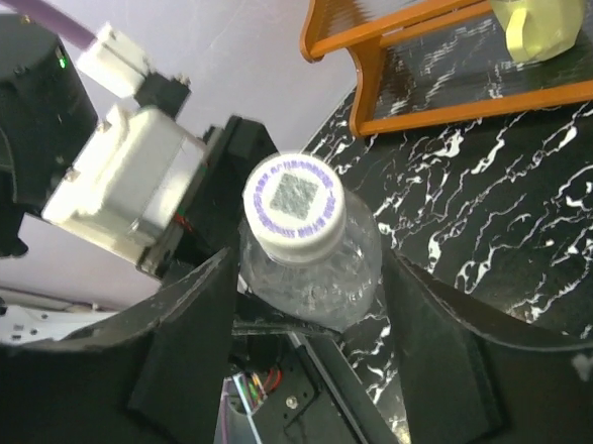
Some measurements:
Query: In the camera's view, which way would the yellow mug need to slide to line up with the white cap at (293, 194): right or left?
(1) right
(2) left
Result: 2
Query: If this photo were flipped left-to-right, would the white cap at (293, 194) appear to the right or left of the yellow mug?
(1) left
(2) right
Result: 2
